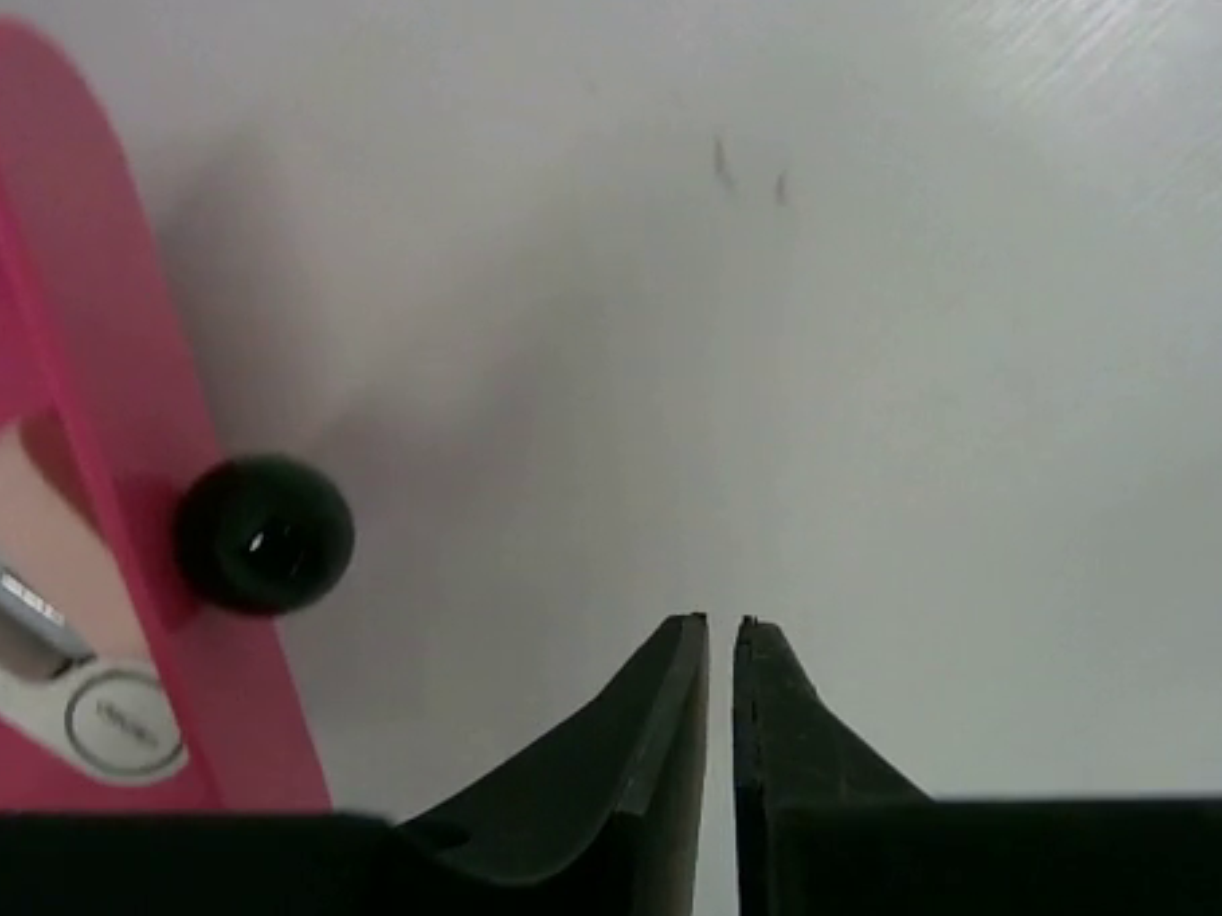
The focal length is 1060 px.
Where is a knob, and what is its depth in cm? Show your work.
Pixel: (264, 538)
Edges: (263, 458), (263, 616)
Apparent size = 616 − 458 = 158 px
Actual size ≈ 2.9 cm
Depth = focal length × actual size / apparent size = 1060 × 2.9 / 158 = 19.5 cm
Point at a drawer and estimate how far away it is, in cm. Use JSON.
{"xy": [63, 267], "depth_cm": 16.0}
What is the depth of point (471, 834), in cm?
7.4
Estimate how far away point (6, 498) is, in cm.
18.1
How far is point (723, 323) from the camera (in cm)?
28.4
